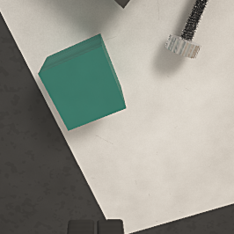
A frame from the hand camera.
[request] Relative to my fingertips, how far to the side is the bolt at (185, 41) (centimetres)? No need to be exact.
[reply] 6 cm right
[request] How far vertically does the bolt at (185, 41) sit from the gripper's forward line, in the gripper's own frame (centimetres)? No need to be exact.
[reply] 5 cm up
[request] After a 20 cm push forward along its pointing axis, is the end effector still shy of the bolt at (185, 41)? (yes/no)
[reply] no
